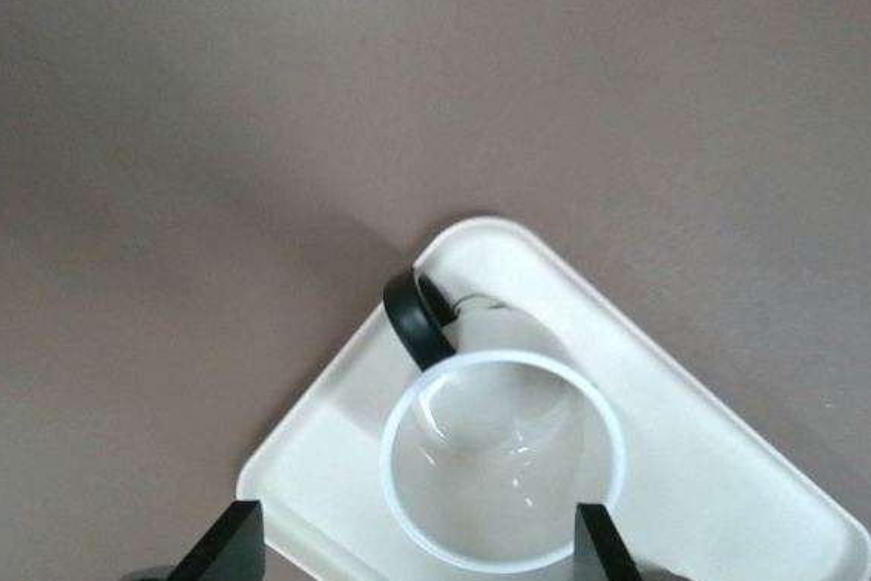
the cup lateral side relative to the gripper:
right
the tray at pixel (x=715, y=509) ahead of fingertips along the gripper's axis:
15.7 centimeters
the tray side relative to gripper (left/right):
right
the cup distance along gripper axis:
14.9 centimeters
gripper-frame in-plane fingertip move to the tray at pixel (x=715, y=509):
15.3 centimeters to the right, then 5.8 centimeters down
